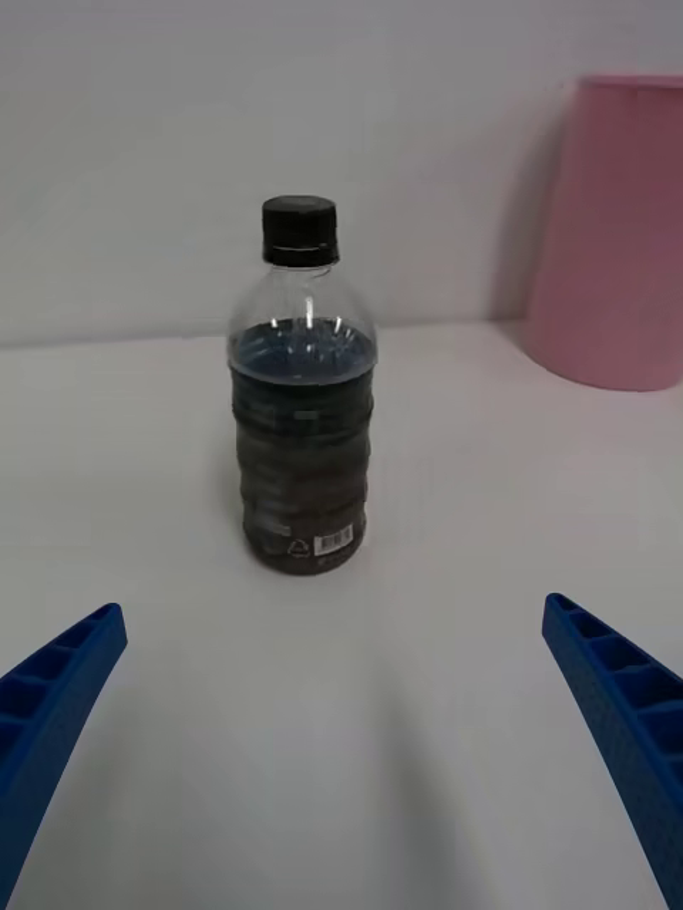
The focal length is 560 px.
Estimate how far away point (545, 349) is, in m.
0.510
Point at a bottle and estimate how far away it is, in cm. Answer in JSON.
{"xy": [302, 361], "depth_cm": 23.2}
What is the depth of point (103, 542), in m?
0.319
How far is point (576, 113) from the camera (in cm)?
42.4
